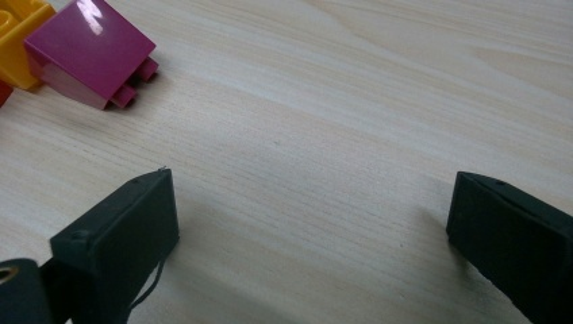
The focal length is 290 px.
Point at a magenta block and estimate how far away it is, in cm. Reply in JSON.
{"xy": [88, 49], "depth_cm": 10.6}
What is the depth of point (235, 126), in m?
0.119
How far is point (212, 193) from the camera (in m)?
0.106
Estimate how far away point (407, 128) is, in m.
0.120
